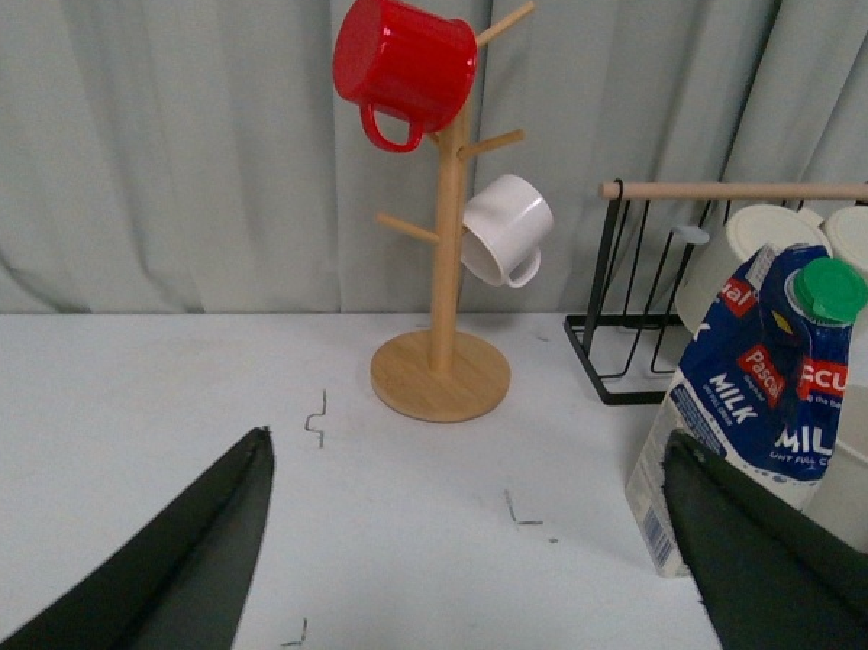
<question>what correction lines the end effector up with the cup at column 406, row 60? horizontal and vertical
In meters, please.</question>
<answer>About 0.008 m left and 0.028 m up.</answer>
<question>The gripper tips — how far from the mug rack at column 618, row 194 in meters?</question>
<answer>Something like 0.411 m.</answer>
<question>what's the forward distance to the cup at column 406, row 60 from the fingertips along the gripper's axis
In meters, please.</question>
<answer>About 0.288 m.</answer>
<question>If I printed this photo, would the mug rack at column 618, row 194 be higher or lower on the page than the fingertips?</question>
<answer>The mug rack at column 618, row 194 is higher in the photo.</answer>
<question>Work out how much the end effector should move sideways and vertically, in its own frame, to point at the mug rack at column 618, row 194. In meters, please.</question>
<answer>It's 0.162 m right and 0.080 m down in the gripper's frame.</answer>
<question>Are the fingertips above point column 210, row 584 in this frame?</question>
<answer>Yes.</answer>
